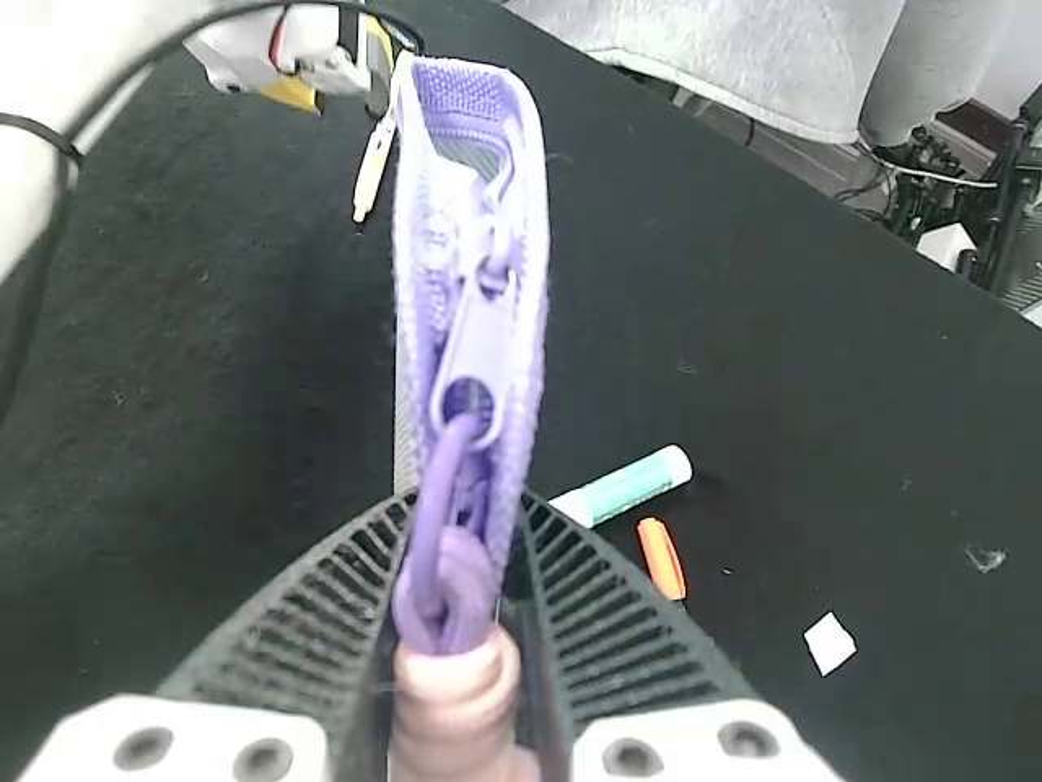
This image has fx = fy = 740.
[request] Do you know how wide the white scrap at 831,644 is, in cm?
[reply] 2.1 cm
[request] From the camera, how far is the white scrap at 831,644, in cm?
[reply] 36.2 cm
